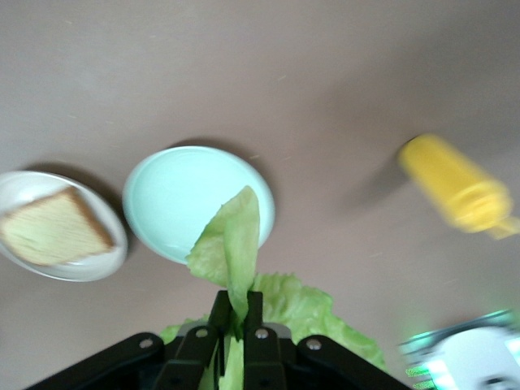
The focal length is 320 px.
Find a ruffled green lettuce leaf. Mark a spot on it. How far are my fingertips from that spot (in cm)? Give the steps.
Where the fingertips would meet: pixel (241, 310), depth: about 16.4 cm
Ruffled green lettuce leaf: pixel (231, 243), depth: about 14.9 cm
Forward = object depth - fingertip depth = 14.9 - 16.4 = -1.5 cm
Right of the fingertips: about -0.3 cm
Down from the fingertips: about -3.7 cm
Straight-line distance = sqrt(forward^2 + right^2 + down^2) = sqrt((-1.5)^2 + (-0.3)^2 + (-3.7)^2) = 4.0 cm
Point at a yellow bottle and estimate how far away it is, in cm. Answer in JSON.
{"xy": [458, 184], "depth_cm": 29.7}
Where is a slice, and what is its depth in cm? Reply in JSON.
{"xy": [52, 227], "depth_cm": 45.8}
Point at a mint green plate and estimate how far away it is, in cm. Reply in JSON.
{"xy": [174, 204], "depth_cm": 45.4}
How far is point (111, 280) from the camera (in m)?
0.548
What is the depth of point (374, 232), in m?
0.480
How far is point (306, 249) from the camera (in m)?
0.501
